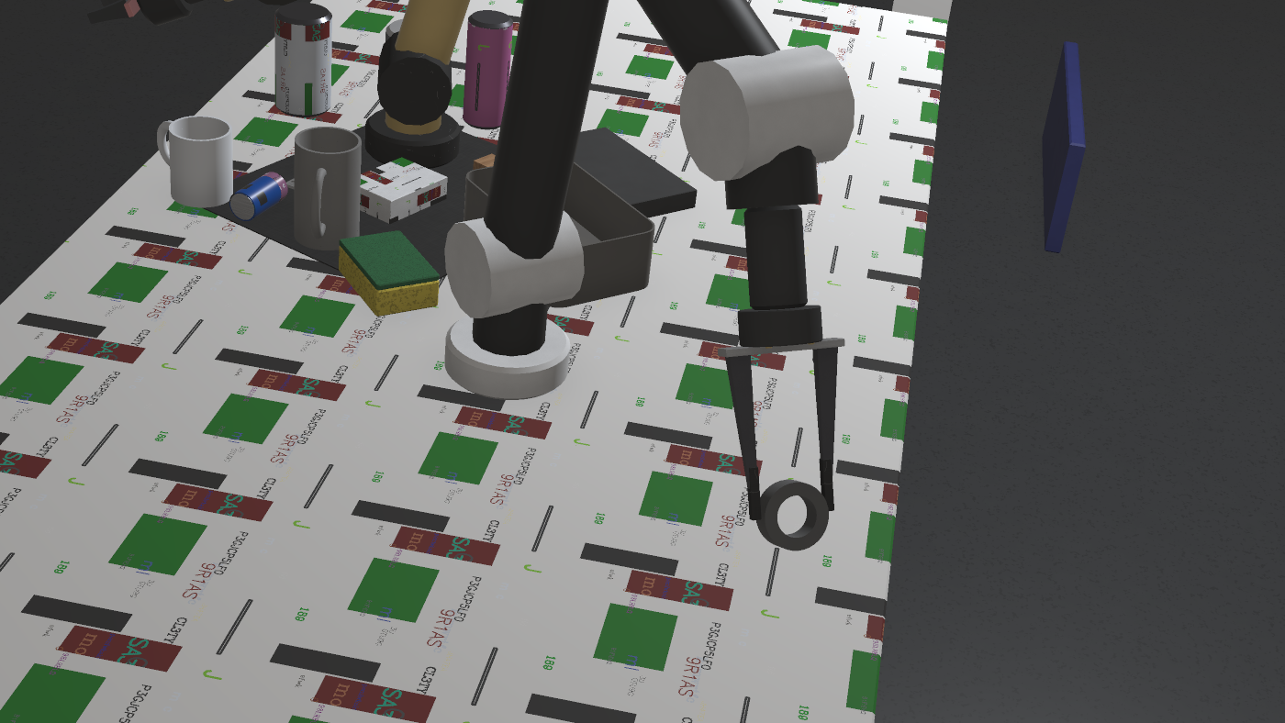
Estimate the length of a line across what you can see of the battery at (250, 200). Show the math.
Real size ≈ 6.7 cm
Opposite edges: (232, 212), (284, 180)
Size in the image = √((284 - 232)² + (212 - 180)²) = 61 px
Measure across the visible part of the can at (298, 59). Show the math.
Real size ≈ 6.4 cm
Opposite edges: (275, 59), (330, 59)
Size in the image = 330 - 275 = 55 px
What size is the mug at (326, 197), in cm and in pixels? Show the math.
Real size ≈ 12.8 cm
Opposite edges: (326, 250), (328, 127)
Size in the image = √((328 - 326)² + (250 - 127)²) = 123 px
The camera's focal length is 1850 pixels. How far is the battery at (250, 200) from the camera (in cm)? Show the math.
Distance = focal length × real size / size in the image = 1850 × 6.7 / 61 = 203.2 cm
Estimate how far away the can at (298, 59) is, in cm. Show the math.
Distance = focal length × real size / size in the image = 1850 × 6.4 / 55 = 215.3 cm
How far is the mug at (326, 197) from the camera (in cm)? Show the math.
Distance = focal length × real size / size in the image = 1850 × 12.8 / 123 = 192.5 cm
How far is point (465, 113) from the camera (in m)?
2.215
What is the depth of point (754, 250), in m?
1.367
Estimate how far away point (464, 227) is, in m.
1.652
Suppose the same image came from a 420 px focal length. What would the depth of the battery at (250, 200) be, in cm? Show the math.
Distance = focal length × real size / size in the image = 420 × 6.7 / 61 = 46.1 cm
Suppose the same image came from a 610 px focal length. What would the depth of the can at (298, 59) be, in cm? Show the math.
Distance = focal length × real size / size in the image = 610 × 6.4 / 55 = 71.0 cm
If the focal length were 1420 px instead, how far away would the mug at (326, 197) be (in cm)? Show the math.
Distance = focal length × real size / size in the image = 1420 × 12.8 / 123 = 147.8 cm
